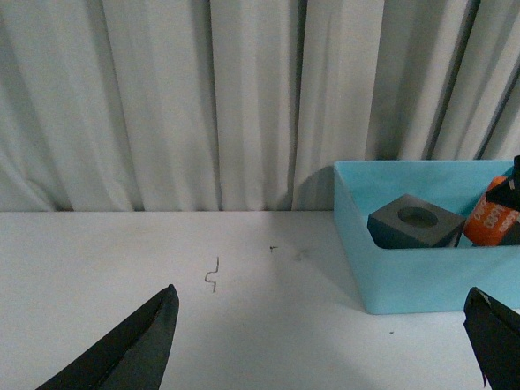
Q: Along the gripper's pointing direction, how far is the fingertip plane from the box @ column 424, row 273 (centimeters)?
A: Around 21.9 centimeters forward.
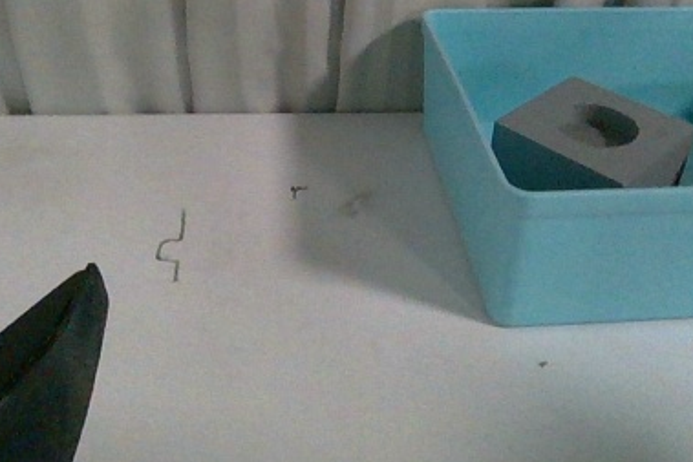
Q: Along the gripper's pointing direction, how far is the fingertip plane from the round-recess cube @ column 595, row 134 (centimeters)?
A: Around 31.8 centimeters forward.
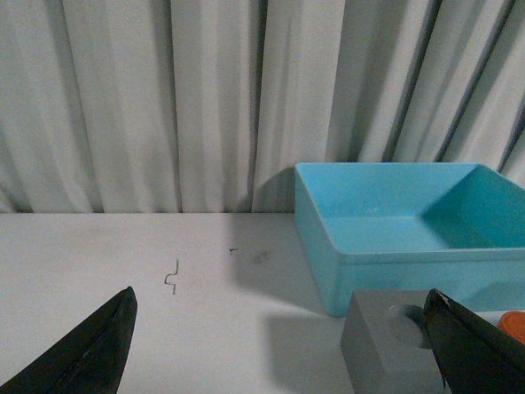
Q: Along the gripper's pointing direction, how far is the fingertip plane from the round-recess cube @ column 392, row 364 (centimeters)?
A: Around 10.2 centimeters forward.
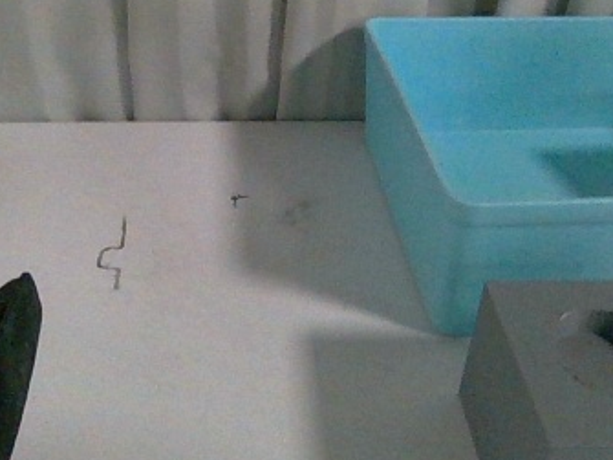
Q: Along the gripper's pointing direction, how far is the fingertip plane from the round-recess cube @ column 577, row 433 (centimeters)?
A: Around 10.2 centimeters forward.
